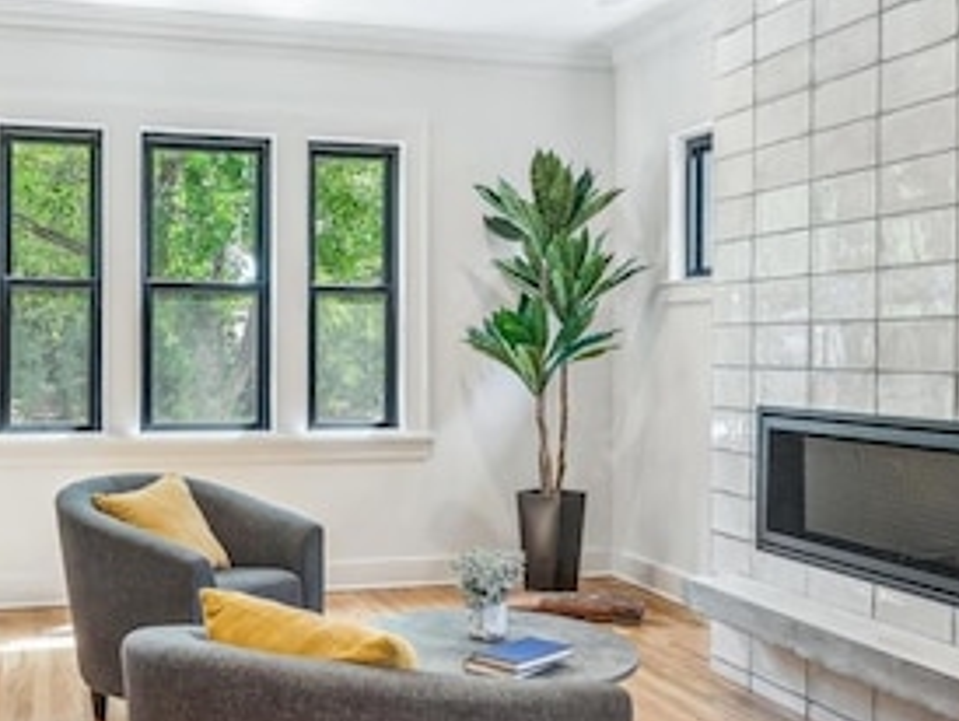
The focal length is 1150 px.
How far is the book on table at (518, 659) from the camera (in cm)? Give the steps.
Opposite edges: (464, 662), (573, 652)
Actual span ~ 25.0 cm
Span in the image = sqrt((573 - 464)**2 + (662 - 652)**2) = 109 px
Depth = focal length * actual span / span in the image = 1150 * 25.0 / 109 = 263.8 cm
